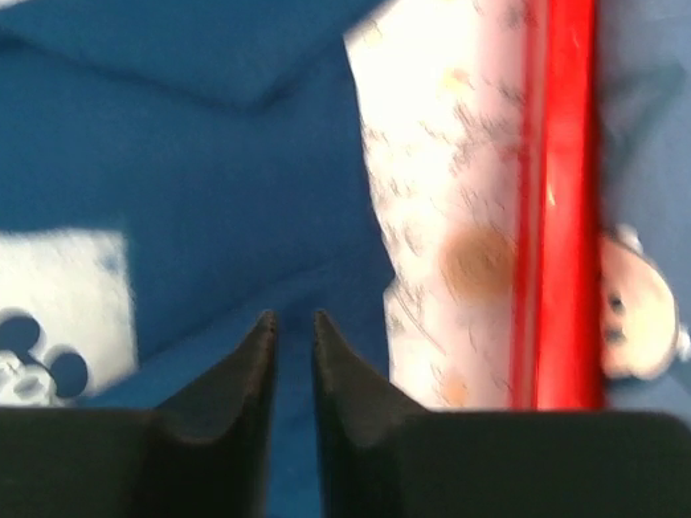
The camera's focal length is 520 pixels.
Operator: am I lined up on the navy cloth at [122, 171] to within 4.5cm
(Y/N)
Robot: N.
